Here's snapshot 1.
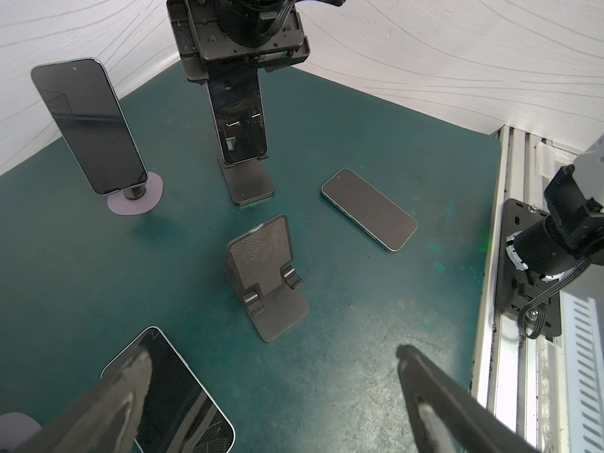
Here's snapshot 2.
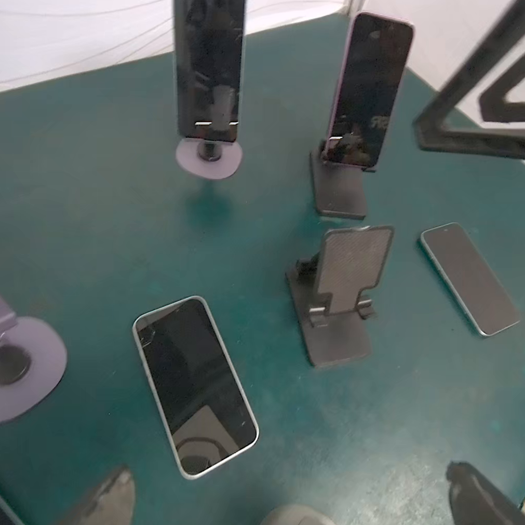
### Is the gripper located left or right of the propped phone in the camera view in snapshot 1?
Right

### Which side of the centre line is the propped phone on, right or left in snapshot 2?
Right

